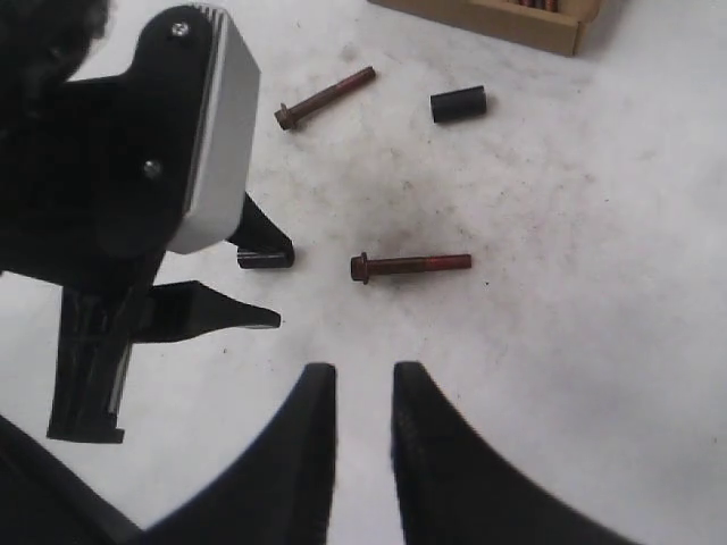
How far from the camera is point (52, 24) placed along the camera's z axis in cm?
13.3

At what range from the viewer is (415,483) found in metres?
0.089

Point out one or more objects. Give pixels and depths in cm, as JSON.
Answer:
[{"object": "black sleeve", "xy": [457, 105], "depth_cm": 34.6}, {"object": "cardboard box", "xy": [500, 17], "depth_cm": 33.6}]

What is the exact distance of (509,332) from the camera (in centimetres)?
32.6

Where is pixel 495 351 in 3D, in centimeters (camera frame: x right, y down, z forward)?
(7.7, 6.2, 32.5)

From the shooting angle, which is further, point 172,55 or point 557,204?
point 557,204

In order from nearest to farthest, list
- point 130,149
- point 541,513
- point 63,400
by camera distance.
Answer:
point 541,513 → point 130,149 → point 63,400

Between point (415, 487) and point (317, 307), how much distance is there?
27.2 centimetres

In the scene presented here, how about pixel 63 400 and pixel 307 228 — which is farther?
pixel 307 228

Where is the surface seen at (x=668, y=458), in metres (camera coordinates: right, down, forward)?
(0.159, 0.111, 0.293)

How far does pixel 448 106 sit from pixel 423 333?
0.142 meters

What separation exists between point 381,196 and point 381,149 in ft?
0.108

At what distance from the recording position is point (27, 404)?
395mm

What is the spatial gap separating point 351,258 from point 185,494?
0.601ft

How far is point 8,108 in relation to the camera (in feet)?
0.459

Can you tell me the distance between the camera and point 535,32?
1.098 feet

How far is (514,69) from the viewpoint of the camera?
1.168 ft

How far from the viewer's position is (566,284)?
323 mm
